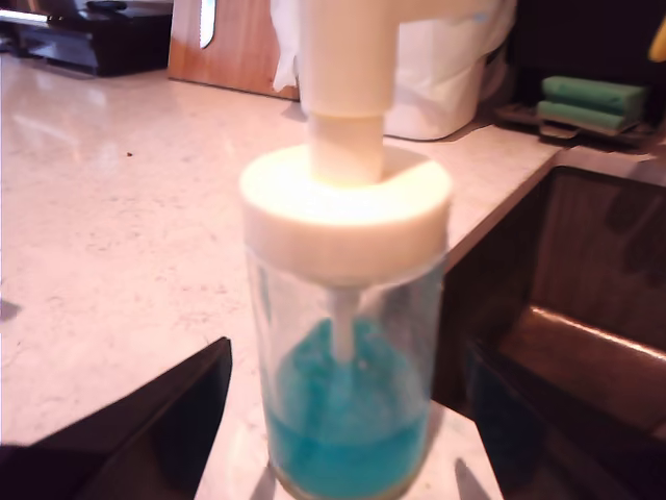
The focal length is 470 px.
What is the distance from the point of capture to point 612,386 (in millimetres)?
500

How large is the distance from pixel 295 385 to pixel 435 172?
0.074 metres

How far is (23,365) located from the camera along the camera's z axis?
0.226 metres

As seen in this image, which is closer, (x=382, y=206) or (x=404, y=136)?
(x=382, y=206)

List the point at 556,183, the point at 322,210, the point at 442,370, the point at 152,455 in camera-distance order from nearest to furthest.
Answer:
the point at 152,455 → the point at 322,210 → the point at 442,370 → the point at 556,183

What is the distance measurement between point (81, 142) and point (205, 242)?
10.91 inches

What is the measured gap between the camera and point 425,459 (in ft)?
0.601

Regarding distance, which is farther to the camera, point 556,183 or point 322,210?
point 556,183

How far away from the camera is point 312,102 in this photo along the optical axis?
0.115 metres

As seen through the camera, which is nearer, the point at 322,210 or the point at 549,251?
the point at 322,210

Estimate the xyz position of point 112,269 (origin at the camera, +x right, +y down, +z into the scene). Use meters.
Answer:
(-0.141, 0.012, 0.297)

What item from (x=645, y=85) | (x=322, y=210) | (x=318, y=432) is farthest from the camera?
(x=645, y=85)

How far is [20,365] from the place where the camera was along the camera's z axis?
0.741ft

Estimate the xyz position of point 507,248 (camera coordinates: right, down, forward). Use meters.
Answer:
(0.165, -0.001, 0.466)

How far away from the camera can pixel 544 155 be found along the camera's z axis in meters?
0.479

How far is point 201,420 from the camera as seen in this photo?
0.356ft

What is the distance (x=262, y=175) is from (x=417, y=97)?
15.58 inches

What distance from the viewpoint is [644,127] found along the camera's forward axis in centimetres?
48.2

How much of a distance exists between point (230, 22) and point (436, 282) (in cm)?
69.1

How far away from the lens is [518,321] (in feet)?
1.884

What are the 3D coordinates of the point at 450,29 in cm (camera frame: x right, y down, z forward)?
(10.3, -20.6, 44.4)

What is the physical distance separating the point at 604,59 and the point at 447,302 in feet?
1.013

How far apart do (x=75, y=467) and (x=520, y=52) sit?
1.865 ft
